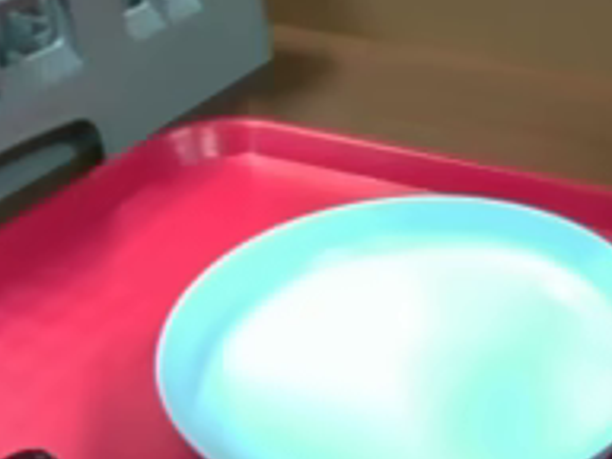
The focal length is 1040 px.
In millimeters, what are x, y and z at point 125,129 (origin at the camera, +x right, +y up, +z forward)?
(-90, 54, 581)

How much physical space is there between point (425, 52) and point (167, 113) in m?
0.17

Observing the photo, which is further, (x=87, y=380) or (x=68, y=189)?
(x=68, y=189)

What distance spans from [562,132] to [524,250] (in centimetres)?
14.0

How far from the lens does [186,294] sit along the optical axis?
1.386ft

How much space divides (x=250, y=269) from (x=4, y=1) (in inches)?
6.83

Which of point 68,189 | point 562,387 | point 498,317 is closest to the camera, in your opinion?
point 562,387

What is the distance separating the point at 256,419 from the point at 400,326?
6.9 centimetres

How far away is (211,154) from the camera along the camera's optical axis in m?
0.56

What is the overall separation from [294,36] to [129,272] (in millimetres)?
286

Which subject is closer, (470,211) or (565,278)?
(565,278)

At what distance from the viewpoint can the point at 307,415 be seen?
0.38m

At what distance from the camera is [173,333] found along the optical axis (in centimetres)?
40.9

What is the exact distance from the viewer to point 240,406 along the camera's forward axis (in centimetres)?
39.0

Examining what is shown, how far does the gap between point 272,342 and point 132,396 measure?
0.05 metres

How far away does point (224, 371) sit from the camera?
16.02 inches

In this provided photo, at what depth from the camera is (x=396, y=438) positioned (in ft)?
1.20

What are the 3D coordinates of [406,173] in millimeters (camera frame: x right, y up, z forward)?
(50, 27, 516)

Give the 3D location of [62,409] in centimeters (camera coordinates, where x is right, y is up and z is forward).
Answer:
(-8.2, -6.2, 40.5)

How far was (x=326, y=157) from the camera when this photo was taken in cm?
53.9

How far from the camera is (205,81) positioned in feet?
2.06

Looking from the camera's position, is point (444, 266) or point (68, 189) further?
point (68, 189)

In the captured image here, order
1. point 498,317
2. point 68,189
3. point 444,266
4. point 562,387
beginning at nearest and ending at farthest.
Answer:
point 562,387
point 498,317
point 444,266
point 68,189
